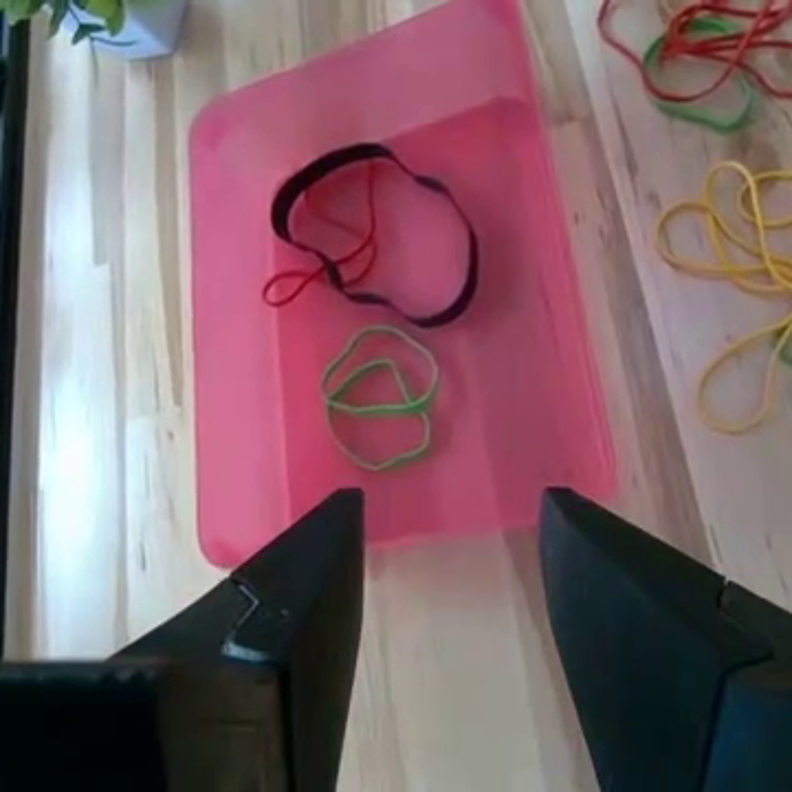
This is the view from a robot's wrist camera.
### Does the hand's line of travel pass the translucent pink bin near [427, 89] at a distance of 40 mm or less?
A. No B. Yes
A

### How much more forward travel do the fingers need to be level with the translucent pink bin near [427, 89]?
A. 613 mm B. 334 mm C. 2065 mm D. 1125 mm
B

